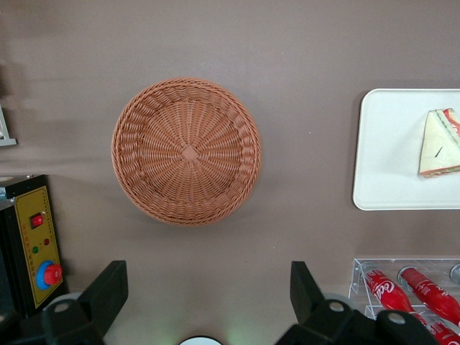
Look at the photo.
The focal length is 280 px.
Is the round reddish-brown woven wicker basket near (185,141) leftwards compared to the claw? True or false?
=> true
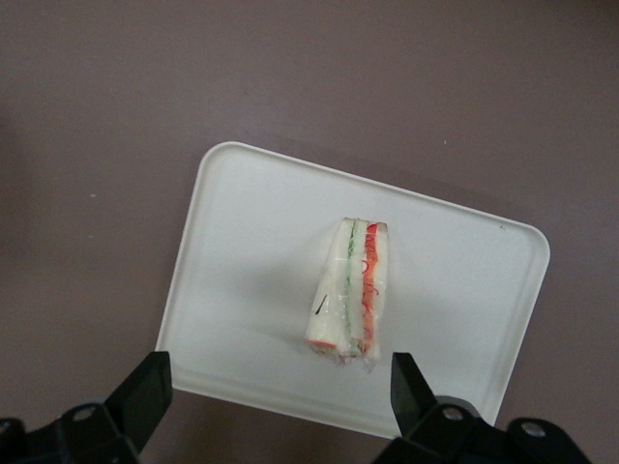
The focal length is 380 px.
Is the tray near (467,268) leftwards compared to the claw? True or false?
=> false
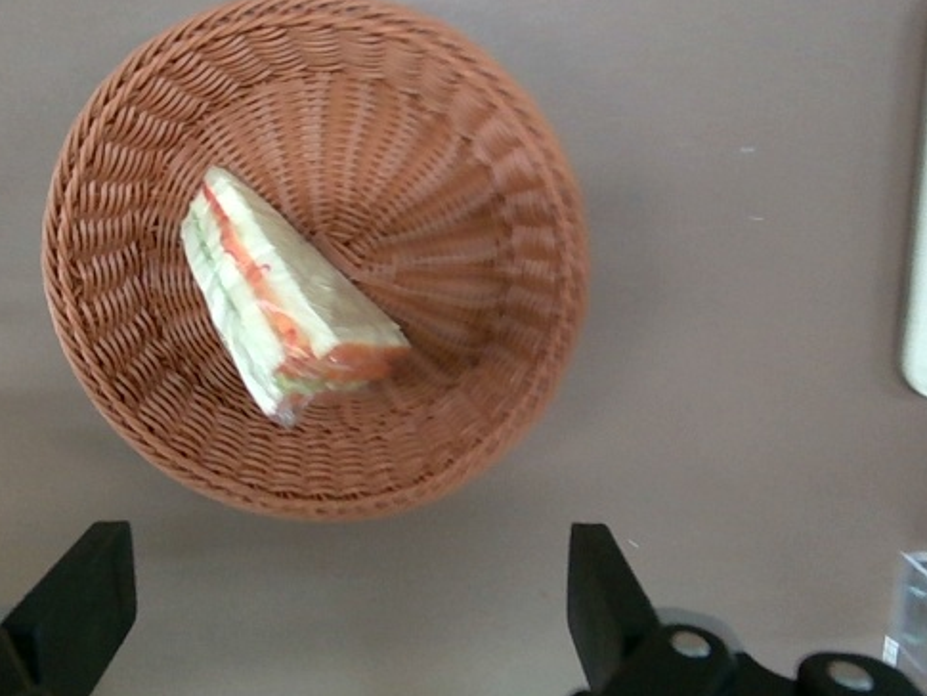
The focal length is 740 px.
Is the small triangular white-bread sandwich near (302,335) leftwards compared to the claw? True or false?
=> true
